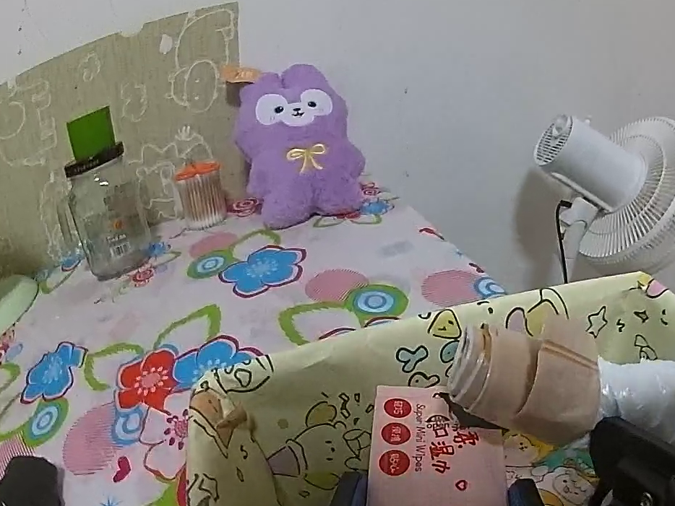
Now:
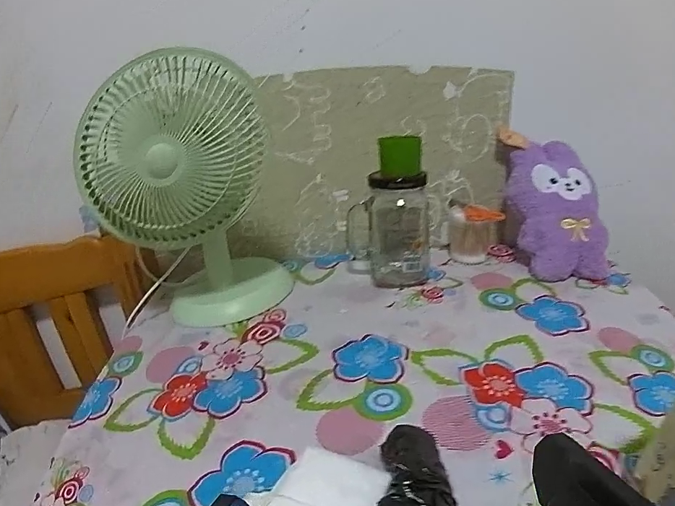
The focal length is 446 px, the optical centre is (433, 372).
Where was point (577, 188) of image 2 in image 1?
[309, 110]
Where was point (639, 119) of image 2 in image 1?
[409, 19]
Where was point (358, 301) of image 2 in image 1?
[74, 303]
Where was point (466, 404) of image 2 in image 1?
[109, 413]
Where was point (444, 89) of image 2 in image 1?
[160, 44]
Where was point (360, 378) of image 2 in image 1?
[37, 398]
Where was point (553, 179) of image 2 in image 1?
[278, 107]
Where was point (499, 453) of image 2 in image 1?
[117, 475]
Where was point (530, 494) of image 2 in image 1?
out of view
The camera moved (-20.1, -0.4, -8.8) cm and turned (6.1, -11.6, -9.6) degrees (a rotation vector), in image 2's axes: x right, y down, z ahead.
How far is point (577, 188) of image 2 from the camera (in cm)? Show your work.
Same point in image 1: (309, 110)
Lens distortion: too large to triangulate
Depth by eye ~ 55.9 cm
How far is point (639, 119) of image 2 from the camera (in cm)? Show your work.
Same point in image 1: (409, 19)
Lens distortion: too large to triangulate
Depth by eye ~ 59.7 cm
